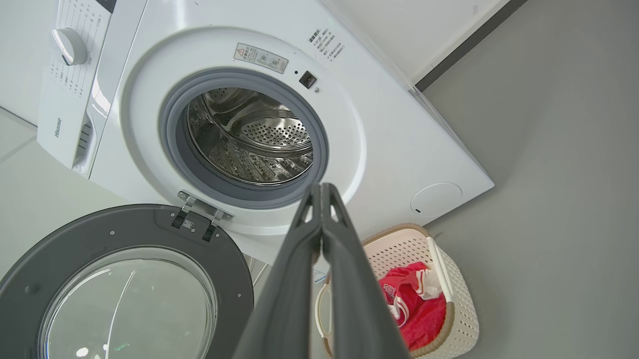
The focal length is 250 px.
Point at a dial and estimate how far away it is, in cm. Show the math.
Position in the image: (70, 41)
Endpoints: (60, 50), (82, 40)
Size in pixels = sqrt((82 - 60)^2 + (50 - 40)^2) = 24 px
Real size ≈ 3.7 cm
Depth = focal length * real size / size in pixels = 250 * 3.7 / 24 = 38.5 cm
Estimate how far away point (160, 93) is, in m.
0.427
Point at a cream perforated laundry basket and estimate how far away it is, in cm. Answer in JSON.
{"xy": [402, 246], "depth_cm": 56.8}
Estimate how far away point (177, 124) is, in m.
0.481
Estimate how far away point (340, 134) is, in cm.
47.5
